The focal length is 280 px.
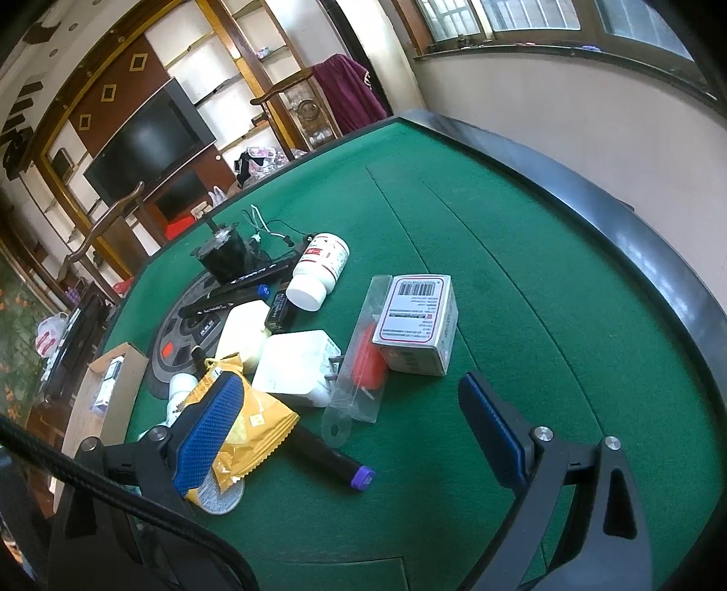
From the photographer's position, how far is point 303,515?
0.397 ft

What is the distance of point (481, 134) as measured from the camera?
0.313 metres

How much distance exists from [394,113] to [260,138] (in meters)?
1.010

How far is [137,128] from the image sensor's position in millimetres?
1357

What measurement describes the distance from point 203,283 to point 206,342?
136 millimetres

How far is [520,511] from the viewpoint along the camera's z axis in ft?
0.126

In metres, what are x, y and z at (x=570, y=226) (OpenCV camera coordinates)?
(0.174, -0.057, 0.166)

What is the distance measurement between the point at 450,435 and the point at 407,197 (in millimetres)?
240

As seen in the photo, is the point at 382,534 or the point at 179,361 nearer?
the point at 382,534

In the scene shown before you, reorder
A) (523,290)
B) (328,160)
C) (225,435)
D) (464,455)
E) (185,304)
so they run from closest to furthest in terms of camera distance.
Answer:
(225,435)
(464,455)
(523,290)
(185,304)
(328,160)

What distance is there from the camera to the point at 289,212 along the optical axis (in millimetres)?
391

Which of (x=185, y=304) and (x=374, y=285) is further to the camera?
(x=185, y=304)

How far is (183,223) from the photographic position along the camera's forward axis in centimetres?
202.7

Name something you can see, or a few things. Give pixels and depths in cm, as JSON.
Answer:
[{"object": "green table", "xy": [523, 296], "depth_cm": 15.4}]

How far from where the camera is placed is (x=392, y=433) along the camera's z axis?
0.137 metres

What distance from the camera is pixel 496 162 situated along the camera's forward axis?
0.828ft

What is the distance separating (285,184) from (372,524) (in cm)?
53.5

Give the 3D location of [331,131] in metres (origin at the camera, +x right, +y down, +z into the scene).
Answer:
(-0.080, -0.726, 1.056)
